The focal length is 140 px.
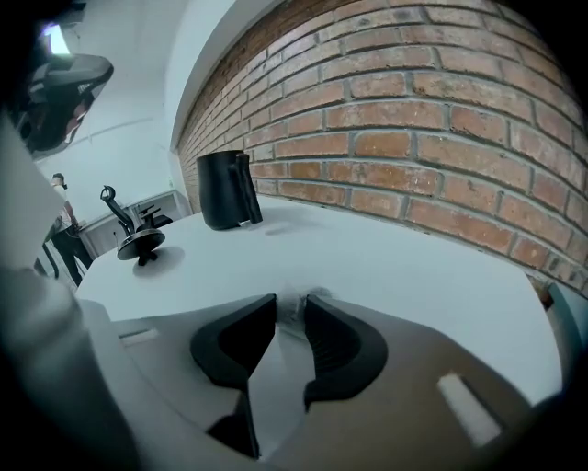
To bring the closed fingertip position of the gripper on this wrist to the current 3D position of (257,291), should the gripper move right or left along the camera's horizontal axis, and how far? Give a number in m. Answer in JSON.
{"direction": "left", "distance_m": 0.031}

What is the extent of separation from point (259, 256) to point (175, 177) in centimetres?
276.3

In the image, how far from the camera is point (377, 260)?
6.32 inches

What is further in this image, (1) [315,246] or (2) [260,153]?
(2) [260,153]

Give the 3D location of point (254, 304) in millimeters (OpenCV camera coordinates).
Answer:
(-27, 51, 87)

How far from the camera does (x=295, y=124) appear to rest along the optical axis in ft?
1.003

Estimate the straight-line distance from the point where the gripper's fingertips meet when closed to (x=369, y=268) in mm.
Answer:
108

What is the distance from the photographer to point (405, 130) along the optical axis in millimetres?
166

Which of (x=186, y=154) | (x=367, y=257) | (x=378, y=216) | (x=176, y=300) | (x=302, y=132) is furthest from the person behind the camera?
(x=186, y=154)

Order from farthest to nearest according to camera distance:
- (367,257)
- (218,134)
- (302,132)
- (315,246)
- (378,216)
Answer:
(218,134) > (302,132) > (378,216) > (315,246) > (367,257)

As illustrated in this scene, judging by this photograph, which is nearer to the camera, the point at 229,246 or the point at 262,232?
the point at 229,246

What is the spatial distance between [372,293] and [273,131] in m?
0.453

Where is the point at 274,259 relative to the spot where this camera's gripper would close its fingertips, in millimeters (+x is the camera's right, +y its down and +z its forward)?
(-19, -14, 73)

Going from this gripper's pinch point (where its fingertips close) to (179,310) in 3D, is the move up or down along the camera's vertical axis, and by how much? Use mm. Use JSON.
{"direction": "down", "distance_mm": 31}

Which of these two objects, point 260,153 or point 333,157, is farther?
point 260,153

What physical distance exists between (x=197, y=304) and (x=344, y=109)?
0.393 m

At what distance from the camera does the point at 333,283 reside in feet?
0.454

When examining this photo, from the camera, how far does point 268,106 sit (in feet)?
1.091

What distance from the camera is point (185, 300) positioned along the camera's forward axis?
122 mm

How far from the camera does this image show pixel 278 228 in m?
0.256

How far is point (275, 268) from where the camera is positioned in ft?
0.544

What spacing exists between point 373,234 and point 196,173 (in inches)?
61.16

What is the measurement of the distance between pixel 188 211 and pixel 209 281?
2.769m

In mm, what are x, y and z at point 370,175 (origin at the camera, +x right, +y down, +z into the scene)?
(151, -108, 242)

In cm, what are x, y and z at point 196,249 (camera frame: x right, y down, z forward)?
(-16.8, 3.3, 20.9)

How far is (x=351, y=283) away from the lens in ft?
0.444

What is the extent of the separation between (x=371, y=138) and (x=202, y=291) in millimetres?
356
